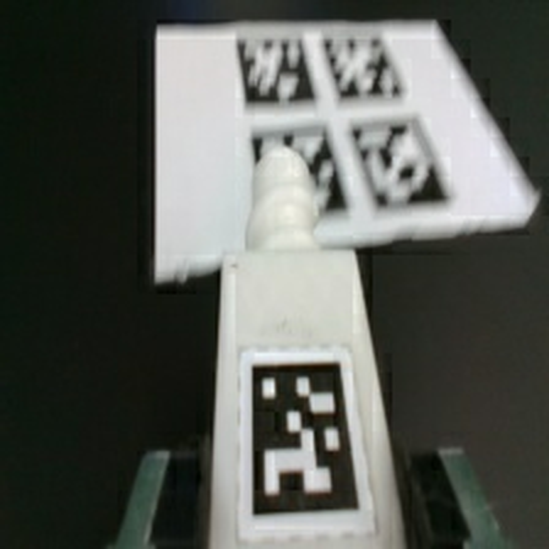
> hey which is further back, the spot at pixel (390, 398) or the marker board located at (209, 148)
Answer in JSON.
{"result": "marker board located at (209, 148)"}
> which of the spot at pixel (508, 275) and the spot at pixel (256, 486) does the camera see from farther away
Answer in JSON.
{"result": "spot at pixel (508, 275)"}
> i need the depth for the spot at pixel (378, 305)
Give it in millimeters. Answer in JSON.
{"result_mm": 180}
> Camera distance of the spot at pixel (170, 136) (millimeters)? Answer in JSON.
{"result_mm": 217}
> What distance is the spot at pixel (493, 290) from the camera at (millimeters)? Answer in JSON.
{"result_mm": 191}
